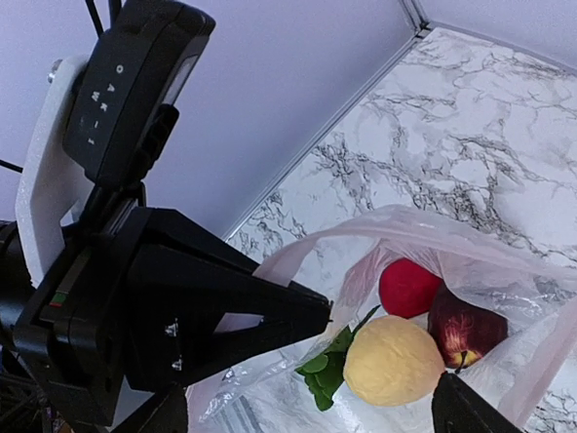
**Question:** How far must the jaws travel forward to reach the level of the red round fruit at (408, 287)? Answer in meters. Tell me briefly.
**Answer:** Estimated 0.205 metres.

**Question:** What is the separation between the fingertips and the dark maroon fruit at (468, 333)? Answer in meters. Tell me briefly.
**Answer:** Around 0.195 metres, I'd say.

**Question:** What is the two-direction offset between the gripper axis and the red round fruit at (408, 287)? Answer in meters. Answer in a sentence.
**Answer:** Aligning the claw with the red round fruit at (408, 287) in the gripper's frame takes 0.106 metres right and 0.105 metres down.

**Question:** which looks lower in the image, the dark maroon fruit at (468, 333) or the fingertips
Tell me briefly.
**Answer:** In the image, the fingertips appear lower than the dark maroon fruit at (468, 333).

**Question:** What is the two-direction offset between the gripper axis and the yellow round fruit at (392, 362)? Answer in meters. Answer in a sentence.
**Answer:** To line the gripper up with the yellow round fruit at (392, 362) in its own frame, it should move 0.066 metres right and 0.103 metres down.

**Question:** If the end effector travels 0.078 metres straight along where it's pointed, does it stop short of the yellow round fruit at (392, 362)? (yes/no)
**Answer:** yes

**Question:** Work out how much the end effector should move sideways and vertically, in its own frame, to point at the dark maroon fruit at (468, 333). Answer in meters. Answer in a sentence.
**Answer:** Aligning the claw with the dark maroon fruit at (468, 333) in the end effector's frame takes 0.130 metres right and 0.089 metres down.

